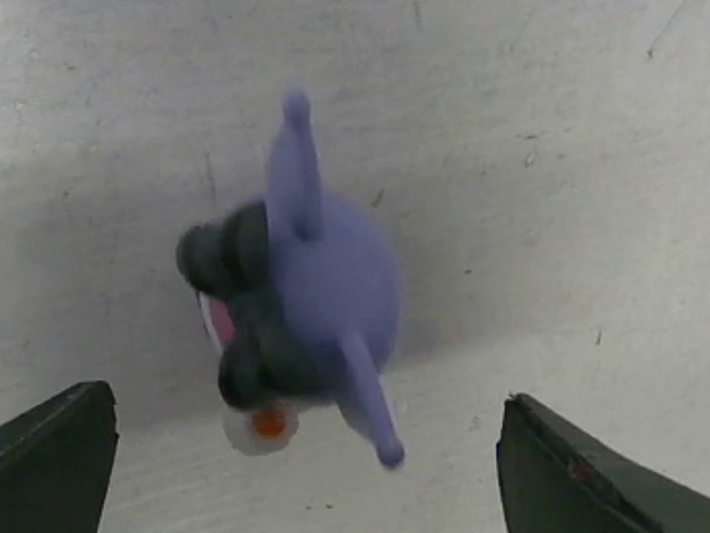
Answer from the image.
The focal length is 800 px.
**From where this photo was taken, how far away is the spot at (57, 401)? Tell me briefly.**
Close to 129mm.

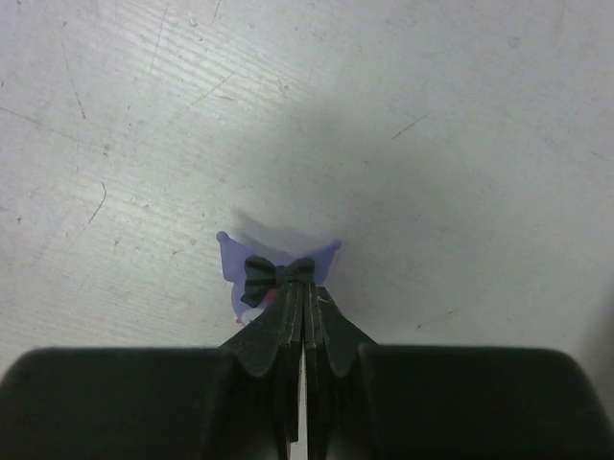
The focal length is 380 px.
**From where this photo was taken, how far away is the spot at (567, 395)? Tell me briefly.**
Close to 30mm.

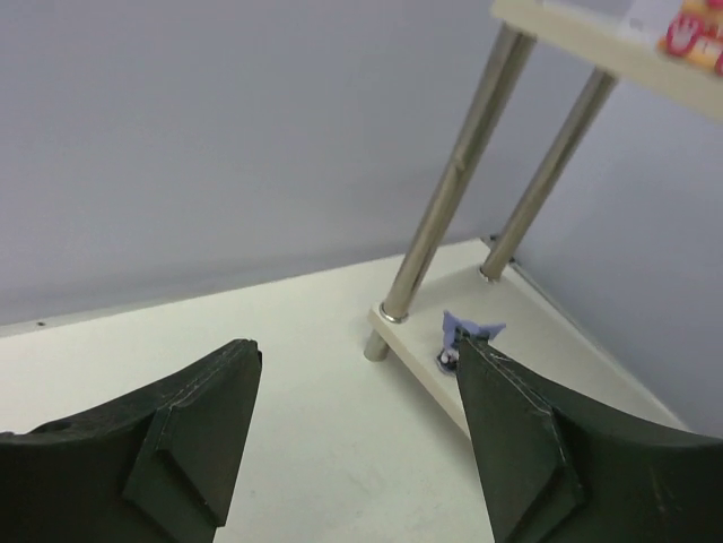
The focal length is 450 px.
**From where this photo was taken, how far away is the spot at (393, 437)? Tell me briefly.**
Close to 417mm.

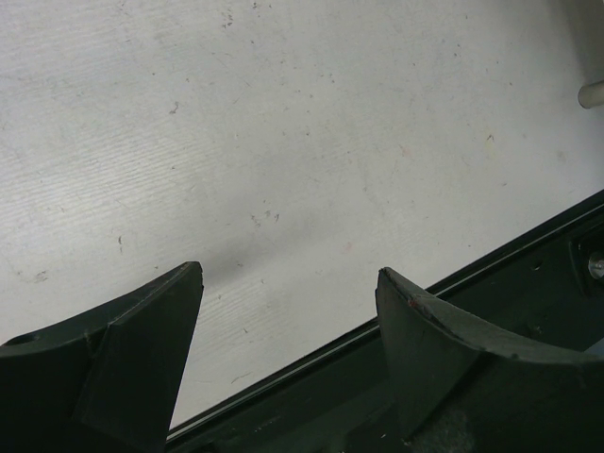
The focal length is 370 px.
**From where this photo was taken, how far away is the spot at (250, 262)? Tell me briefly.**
Close to 287mm.

